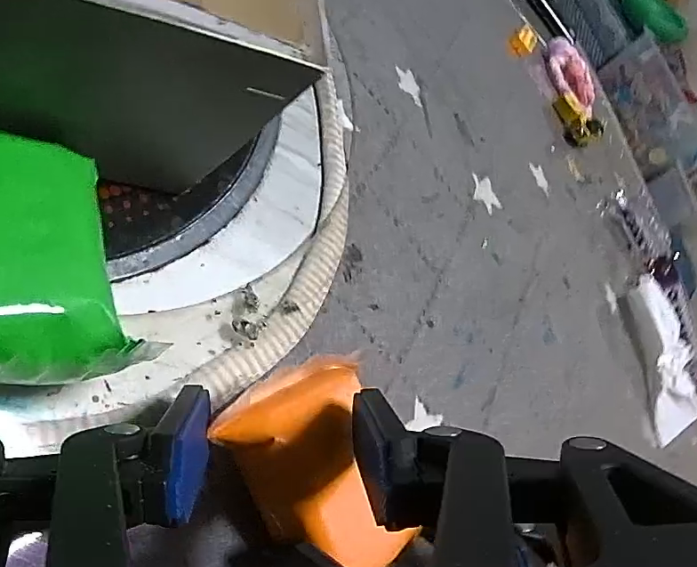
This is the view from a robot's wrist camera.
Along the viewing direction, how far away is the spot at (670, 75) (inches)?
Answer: ~69.2in
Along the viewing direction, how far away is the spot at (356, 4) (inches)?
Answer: ~12.8in
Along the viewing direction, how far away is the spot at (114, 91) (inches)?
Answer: ~5.6in
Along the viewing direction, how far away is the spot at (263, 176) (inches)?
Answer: ~9.1in
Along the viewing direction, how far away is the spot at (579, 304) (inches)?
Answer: ~14.8in
